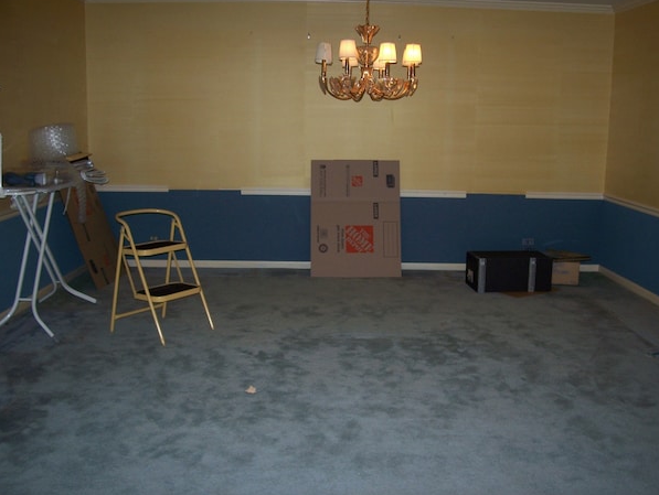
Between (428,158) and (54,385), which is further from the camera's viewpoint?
(428,158)

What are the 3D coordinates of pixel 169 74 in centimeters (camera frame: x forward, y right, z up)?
(663, -152, 165)

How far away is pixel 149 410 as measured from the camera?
373cm

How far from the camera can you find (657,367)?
14.5ft

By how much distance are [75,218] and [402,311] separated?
2866mm

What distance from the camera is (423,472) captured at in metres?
3.15

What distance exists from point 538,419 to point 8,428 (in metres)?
2.71

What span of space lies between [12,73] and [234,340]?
2.61m

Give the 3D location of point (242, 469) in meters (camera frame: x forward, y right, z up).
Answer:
(3.16, -0.39, -1.00)

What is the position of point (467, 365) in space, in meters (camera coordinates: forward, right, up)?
(4.40, 0.87, -0.74)

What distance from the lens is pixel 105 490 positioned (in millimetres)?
2980

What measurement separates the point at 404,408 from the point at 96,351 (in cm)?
209

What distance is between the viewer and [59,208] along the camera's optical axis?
6.07m

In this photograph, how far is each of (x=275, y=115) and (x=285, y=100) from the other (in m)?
0.17

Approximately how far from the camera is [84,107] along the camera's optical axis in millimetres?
6620

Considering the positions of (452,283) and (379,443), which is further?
(452,283)

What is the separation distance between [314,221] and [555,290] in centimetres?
231

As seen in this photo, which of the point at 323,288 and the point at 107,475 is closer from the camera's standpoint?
the point at 107,475

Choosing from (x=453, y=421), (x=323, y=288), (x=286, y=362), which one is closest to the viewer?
(x=453, y=421)

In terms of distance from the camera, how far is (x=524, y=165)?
22.3ft

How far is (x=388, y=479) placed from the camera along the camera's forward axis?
309cm

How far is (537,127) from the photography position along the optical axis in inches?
265

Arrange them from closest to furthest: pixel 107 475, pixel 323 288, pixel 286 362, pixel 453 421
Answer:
pixel 107 475
pixel 453 421
pixel 286 362
pixel 323 288
